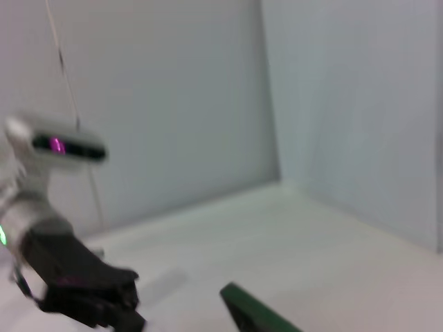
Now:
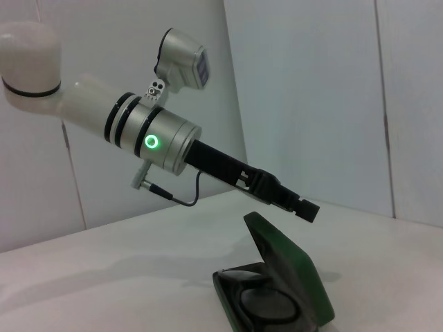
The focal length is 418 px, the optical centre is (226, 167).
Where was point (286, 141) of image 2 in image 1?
[320, 150]
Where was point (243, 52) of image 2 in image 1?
[276, 46]
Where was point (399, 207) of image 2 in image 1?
out of view
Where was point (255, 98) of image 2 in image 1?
[287, 98]
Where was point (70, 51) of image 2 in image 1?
[85, 54]
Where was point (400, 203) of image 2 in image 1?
out of view
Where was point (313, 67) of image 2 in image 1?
[354, 74]
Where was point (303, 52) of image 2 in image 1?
[342, 56]
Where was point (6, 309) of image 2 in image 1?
out of view
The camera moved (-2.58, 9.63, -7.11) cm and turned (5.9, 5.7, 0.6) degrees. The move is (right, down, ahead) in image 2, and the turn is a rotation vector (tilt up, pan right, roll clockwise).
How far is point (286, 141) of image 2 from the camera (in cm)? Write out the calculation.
Same point in image 1: (320, 150)
Lens distortion: small
Without the rotation = (320, 150) rotated by (-5.9, -5.7, -0.6) degrees = (277, 192)
Disparity in y = 192 - 141 = 51 px
Pixels from centre = 192 - 167 = 25 px
Depth = (focal length * move down - pixels from centre * move ahead) / disparity = (418 * 9.63 - 25 * (-7.11)) / 51 = (4025.34 - (-177.75)) / 51 = 4203.09 / 51 = 82.4 cm
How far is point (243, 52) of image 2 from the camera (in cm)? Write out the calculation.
Same point in image 1: (276, 46)
Lens distortion: small
Without the rotation = (276, 46) rotated by (-5.9, -5.7, -0.6) degrees = (232, 92)
Disparity in y = 92 - 52 = 40 px
Pixels from centre = 92 - 167 = -75 px
Depth = (focal length * move down - pixels from centre * move ahead) / disparity = (418 * 9.63 - (-75) * (-7.11)) / 40 = (4025.34 - 533.25) / 40 = 3492.09 / 40 = 87.3 cm
